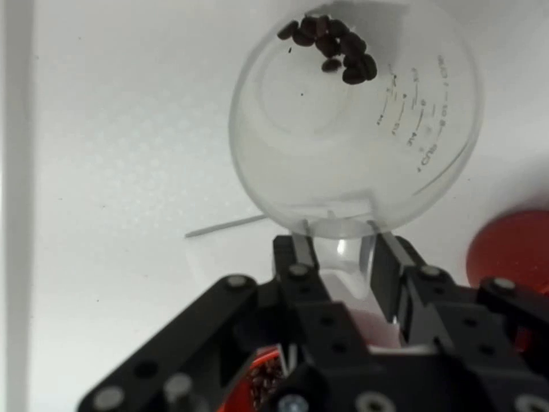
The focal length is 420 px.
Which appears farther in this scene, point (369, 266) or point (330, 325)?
point (369, 266)

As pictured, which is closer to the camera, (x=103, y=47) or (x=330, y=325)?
(x=330, y=325)

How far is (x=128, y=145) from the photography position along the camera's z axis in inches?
12.12

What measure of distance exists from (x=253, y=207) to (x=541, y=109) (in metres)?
0.20

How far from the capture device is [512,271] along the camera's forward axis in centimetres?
25.1

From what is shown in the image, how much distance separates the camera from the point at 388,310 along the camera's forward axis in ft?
0.47

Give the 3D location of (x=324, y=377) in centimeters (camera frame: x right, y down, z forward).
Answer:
(0.9, 3.3, 8.0)

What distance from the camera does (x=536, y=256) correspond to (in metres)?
0.25

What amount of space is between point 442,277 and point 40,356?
40.3 cm

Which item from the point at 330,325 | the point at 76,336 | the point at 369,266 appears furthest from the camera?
the point at 76,336

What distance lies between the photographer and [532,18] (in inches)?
9.99

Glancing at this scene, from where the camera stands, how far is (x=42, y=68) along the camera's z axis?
0.29 m

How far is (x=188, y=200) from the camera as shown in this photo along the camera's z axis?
0.32 meters

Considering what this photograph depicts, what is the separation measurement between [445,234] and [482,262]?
0.111 ft

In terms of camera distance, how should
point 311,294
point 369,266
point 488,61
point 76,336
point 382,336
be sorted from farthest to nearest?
point 76,336 → point 382,336 → point 488,61 → point 369,266 → point 311,294

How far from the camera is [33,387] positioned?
0.41 metres

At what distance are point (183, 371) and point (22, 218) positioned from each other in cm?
31.2

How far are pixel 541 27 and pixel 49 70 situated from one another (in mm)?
319

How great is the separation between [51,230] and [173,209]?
109 mm

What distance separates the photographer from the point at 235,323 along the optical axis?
0.11 metres

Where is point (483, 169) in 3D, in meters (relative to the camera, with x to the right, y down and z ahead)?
(0.140, -0.024, 0.288)

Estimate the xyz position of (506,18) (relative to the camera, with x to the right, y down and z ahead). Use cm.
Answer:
(13.8, -11.1, 25.5)

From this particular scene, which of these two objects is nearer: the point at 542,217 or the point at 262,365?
the point at 542,217
